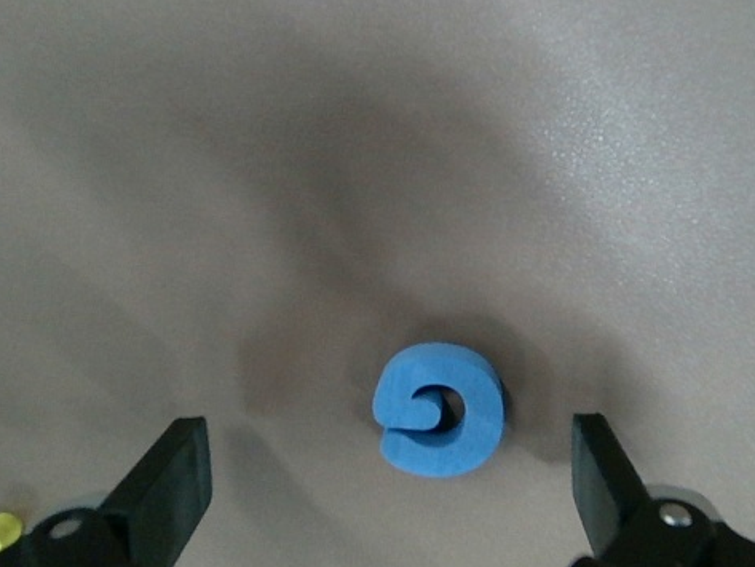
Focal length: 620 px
Query: In a straight line, how far is the small blue foam letter from the fingertips?
Result: About 2.8 cm
